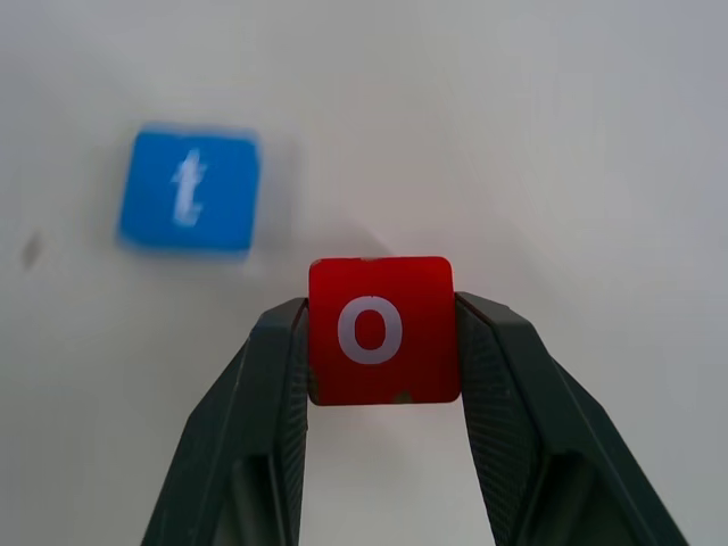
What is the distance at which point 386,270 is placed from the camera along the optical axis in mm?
97

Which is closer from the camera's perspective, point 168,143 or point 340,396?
point 340,396

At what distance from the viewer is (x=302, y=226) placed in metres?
0.132

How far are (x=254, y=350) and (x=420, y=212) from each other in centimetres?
8.0

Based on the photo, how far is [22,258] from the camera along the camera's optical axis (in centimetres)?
12.7

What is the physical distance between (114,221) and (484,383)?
109 millimetres

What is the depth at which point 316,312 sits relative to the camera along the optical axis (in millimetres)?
95

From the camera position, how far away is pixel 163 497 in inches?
2.22

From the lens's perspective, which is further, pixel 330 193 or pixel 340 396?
pixel 330 193

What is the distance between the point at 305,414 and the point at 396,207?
7.4cm

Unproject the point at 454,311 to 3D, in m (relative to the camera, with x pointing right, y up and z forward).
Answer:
(0.020, -0.008, 0.095)

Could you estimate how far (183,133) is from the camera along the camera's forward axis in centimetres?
12.8

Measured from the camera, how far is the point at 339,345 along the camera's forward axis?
0.094 meters

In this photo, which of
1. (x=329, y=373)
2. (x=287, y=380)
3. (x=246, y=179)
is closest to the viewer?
(x=287, y=380)

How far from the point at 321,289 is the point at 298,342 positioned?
19 millimetres

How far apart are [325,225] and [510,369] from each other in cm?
7.9

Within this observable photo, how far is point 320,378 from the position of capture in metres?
0.093

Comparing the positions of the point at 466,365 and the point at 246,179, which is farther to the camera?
the point at 246,179

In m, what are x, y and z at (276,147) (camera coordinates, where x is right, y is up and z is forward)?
(-0.025, 0.038, 0.136)

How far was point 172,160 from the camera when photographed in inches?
4.92

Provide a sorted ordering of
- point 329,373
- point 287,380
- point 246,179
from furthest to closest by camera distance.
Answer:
point 246,179 > point 329,373 > point 287,380

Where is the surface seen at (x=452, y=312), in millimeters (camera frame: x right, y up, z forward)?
(20, -8, 95)
